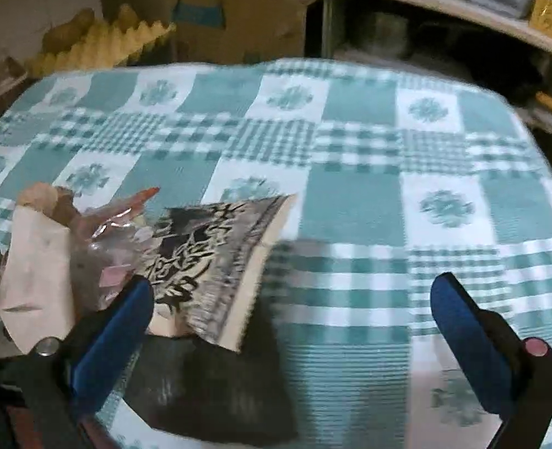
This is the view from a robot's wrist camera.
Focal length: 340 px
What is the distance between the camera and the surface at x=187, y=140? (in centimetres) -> About 31.3 centimetres
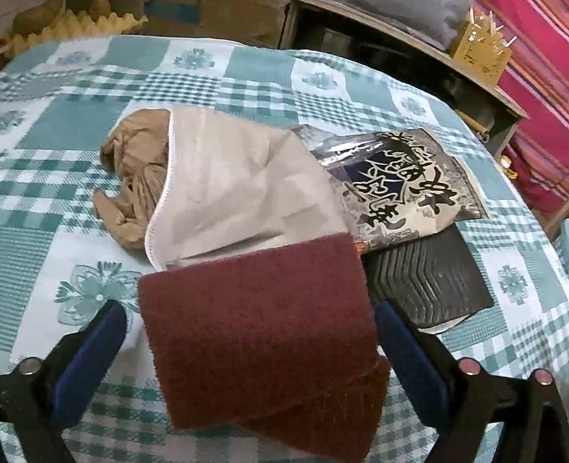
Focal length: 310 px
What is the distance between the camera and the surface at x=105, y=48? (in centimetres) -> About 28.8 centimetres
